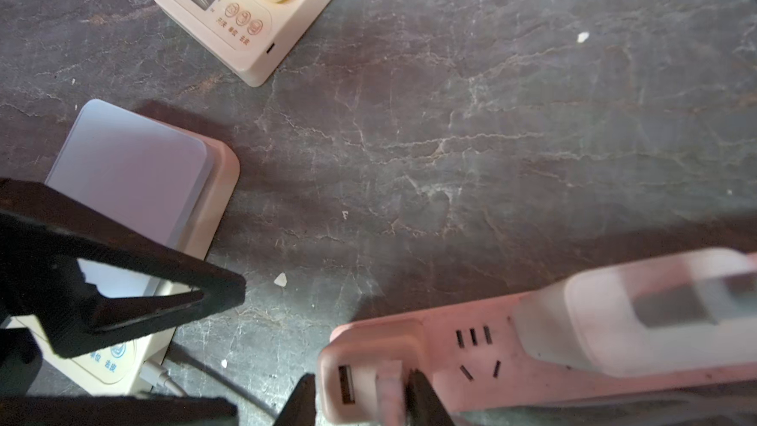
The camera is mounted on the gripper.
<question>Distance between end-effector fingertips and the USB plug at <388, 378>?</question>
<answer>approx 17 mm</answer>
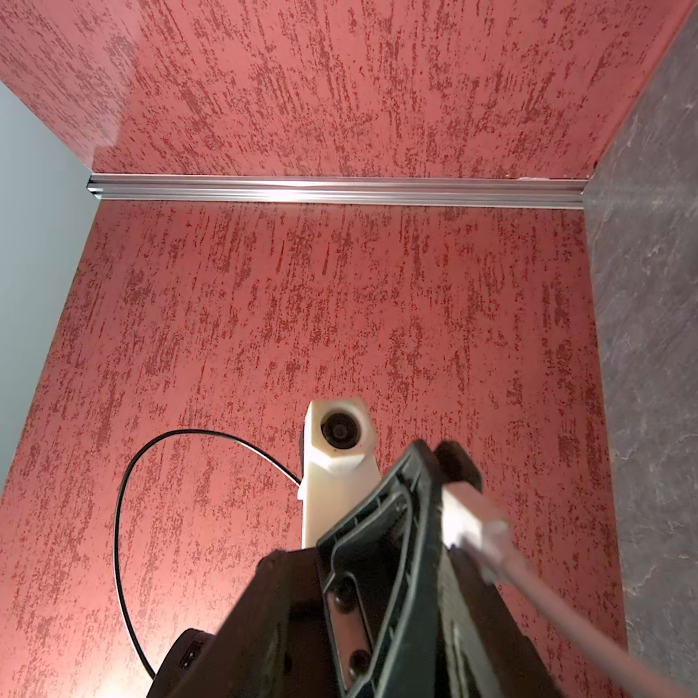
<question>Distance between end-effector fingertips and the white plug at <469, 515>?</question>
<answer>approx 29 mm</answer>
